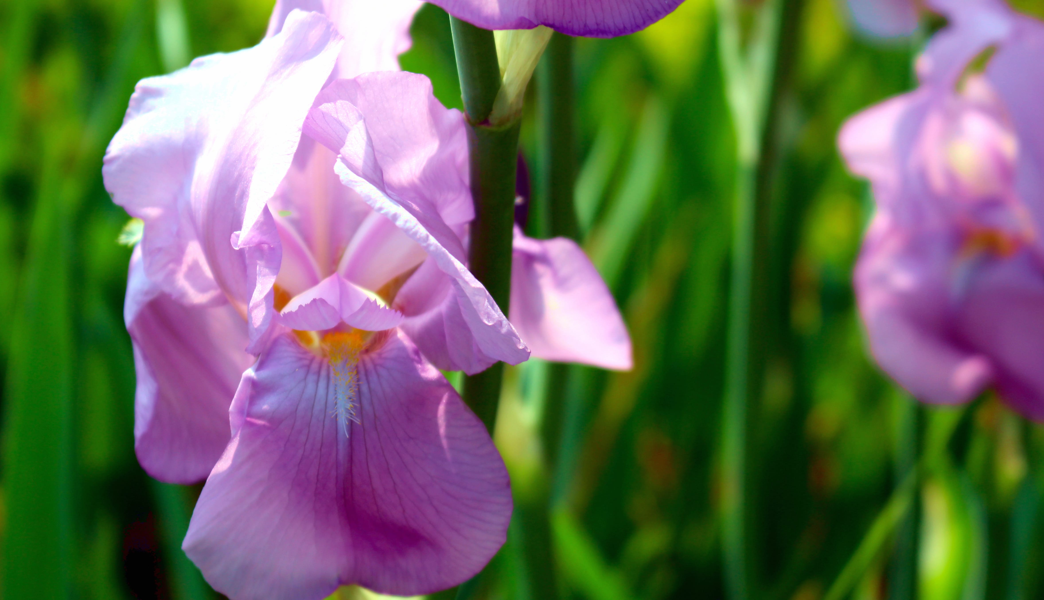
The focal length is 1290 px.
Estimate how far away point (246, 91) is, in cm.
25.3
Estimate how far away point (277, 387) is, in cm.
25.2
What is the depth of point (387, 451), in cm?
25.0
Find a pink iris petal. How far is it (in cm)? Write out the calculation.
Pixel: (219, 162)
Endpoints: (175, 297), (295, 12)
Apparent size = sqrt((295 - 175)^2 + (297 - 12)^2) = 309 px
Actual size: about 6.2 cm
Distance from the camera = focal length * actual size / apparent size = 1290 * 6.2 / 309 = 25.9 cm
